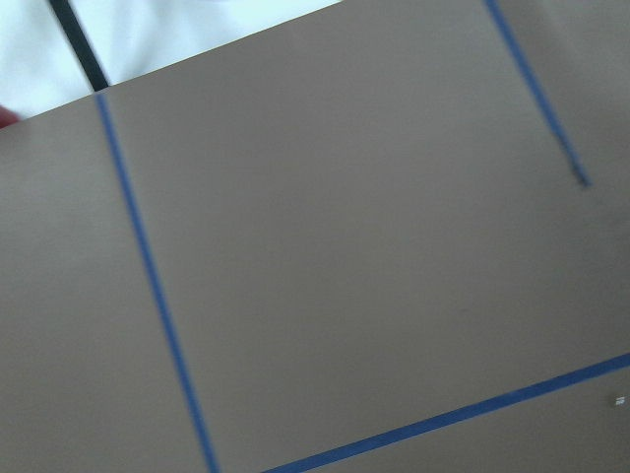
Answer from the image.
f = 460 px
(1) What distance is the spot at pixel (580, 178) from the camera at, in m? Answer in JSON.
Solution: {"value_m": 0.406}
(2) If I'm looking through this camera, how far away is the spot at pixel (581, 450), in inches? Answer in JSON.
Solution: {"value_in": 14.6}
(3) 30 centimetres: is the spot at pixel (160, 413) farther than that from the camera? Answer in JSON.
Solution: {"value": true}
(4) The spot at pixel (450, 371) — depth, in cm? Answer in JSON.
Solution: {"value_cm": 39.2}
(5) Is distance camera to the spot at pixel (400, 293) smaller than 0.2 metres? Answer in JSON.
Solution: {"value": false}
